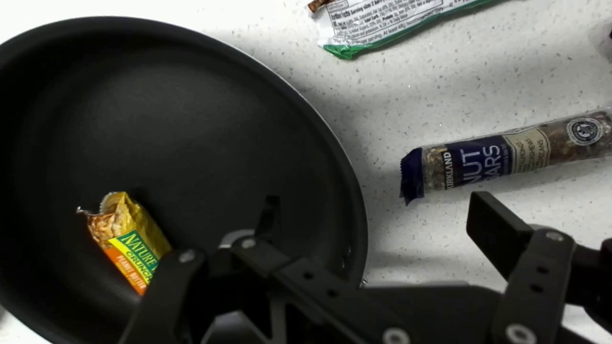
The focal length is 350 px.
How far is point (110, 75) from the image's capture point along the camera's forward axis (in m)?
0.240

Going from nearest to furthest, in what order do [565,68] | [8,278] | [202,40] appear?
[202,40] → [565,68] → [8,278]

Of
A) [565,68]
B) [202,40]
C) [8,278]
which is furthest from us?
[8,278]

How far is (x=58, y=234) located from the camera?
0.290 meters

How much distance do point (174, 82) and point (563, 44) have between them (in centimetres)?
26.0

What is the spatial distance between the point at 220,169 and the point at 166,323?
0.197 m

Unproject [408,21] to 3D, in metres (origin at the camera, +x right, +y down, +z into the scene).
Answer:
(0.058, -0.086, 0.203)

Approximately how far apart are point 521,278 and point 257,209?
0.218 meters

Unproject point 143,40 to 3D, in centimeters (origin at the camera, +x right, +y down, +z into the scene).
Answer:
(-10.3, -7.9, 21.7)

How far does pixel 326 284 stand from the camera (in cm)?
8.6

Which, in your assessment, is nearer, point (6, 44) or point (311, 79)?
point (6, 44)

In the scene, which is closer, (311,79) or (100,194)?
(311,79)

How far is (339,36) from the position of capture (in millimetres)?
221

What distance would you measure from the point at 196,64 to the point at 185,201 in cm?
11.1

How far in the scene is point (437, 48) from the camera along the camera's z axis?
0.232 meters

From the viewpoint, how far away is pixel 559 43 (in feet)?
0.746

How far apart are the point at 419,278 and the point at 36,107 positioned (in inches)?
12.82

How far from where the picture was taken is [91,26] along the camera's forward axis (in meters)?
0.177

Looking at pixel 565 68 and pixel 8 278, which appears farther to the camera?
pixel 8 278

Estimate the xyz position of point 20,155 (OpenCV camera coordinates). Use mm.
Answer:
(-210, -9, 254)

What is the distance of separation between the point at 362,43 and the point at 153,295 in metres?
0.180

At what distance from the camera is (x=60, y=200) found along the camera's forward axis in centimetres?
28.1

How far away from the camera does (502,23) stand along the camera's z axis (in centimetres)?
22.4
